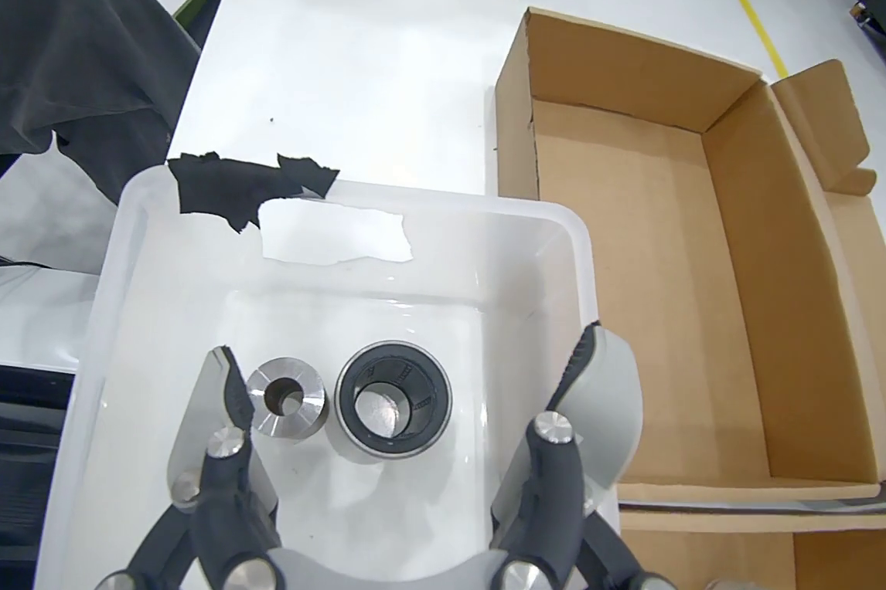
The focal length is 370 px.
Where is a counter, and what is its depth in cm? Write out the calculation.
Position in the image: (354, 59)
Edge pixels: (202, 54), (490, 94)
Span in the image = √((490 − 202)² + (94 − 54)²) = 291 px
True span ≈ 24.3 cm
Depth = focal length × true span ÷ span in the image = 370 × 24.3 ÷ 291 = 30.9 cm
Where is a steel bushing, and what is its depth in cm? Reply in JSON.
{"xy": [284, 405], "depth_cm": 18.5}
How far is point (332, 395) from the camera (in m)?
0.23
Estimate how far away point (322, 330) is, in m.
0.24
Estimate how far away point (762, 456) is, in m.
0.25
